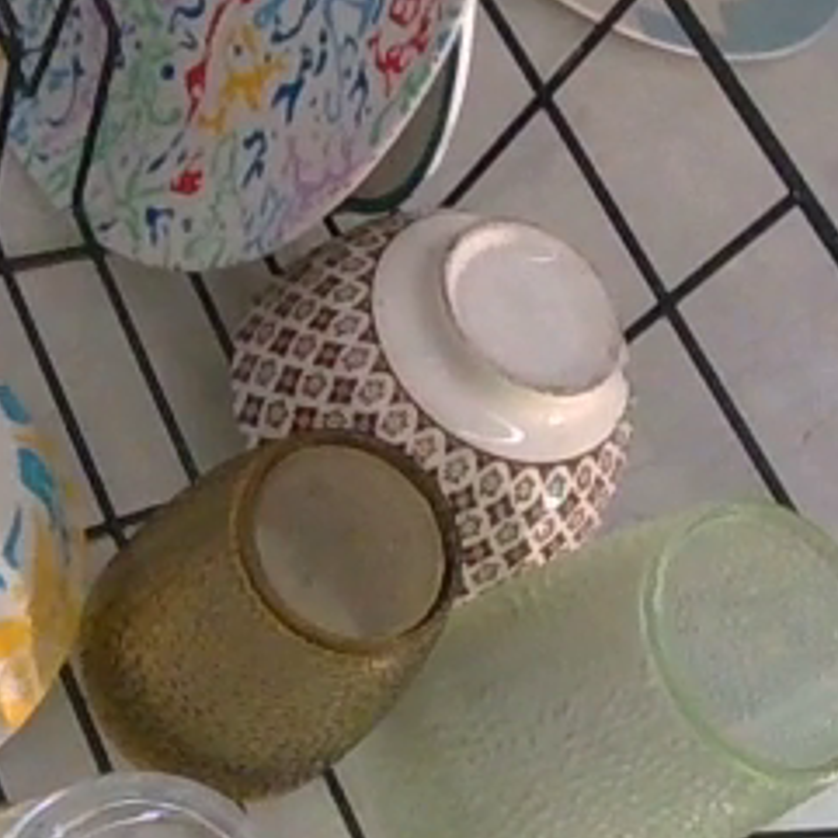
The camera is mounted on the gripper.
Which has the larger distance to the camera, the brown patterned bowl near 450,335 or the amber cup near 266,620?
brown patterned bowl
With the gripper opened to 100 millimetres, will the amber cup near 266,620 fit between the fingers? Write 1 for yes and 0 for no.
1
